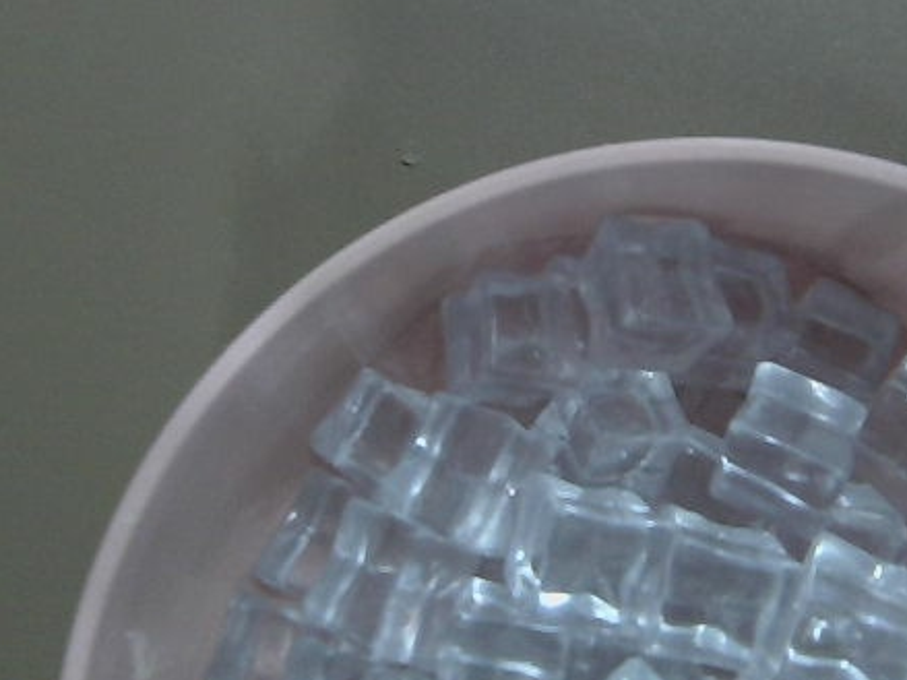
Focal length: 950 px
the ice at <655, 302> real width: 0.028 m
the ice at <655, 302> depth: 0.186 m
